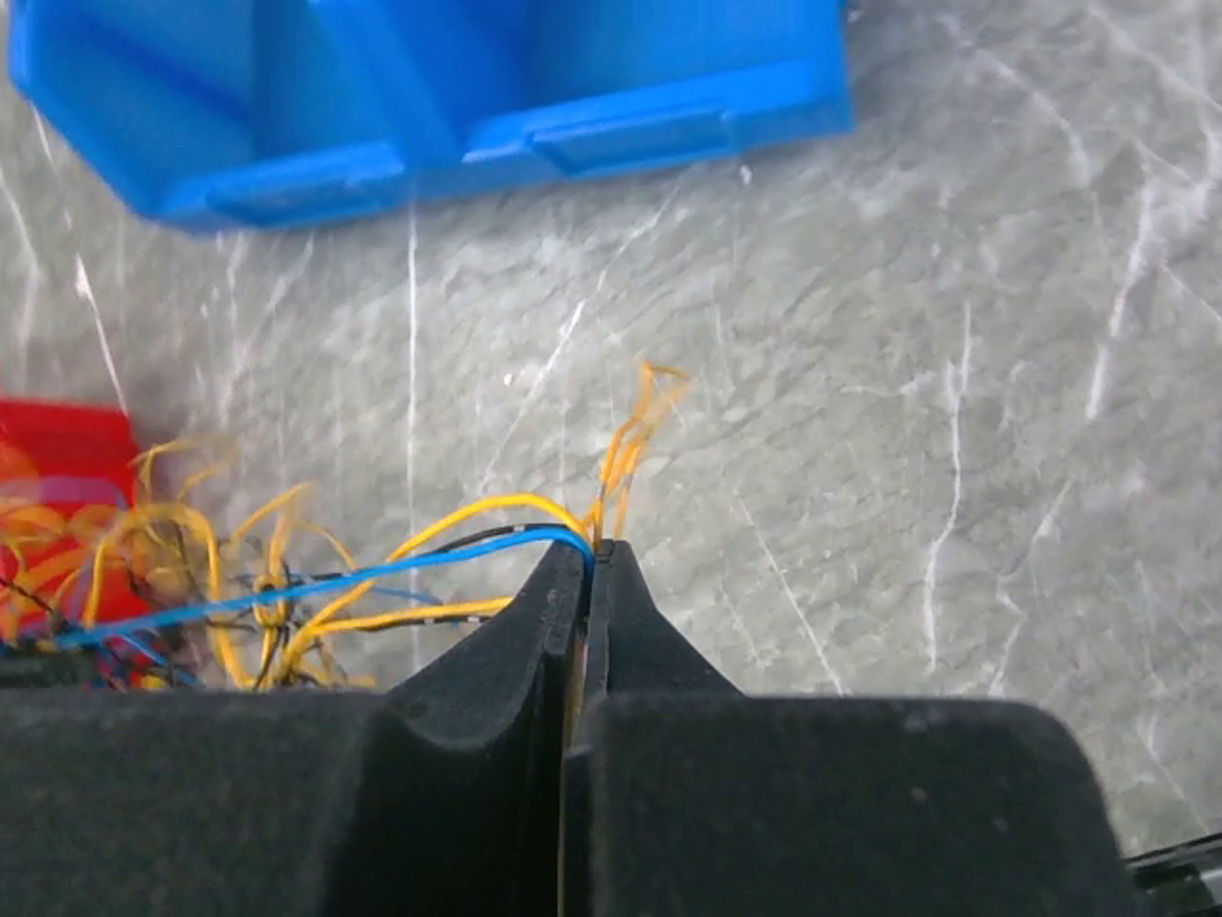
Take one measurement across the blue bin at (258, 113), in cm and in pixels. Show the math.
True size ≈ 30.8 cm
Edge pixels: (44, 115), (850, 115)
Apparent size = 850 - 44 = 806 px
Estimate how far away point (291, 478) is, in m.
0.40
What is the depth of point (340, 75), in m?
0.40
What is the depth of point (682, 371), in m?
0.34
